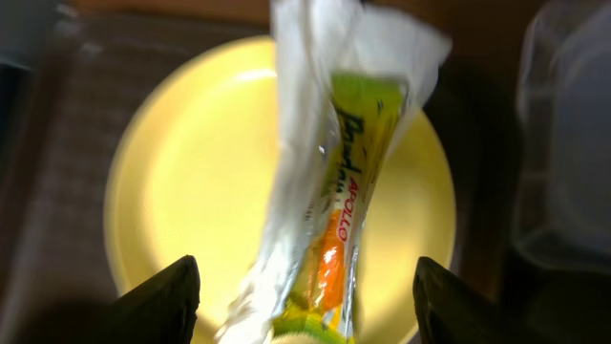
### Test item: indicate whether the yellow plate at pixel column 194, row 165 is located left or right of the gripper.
left

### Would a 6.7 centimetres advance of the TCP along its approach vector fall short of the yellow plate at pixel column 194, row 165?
Yes.

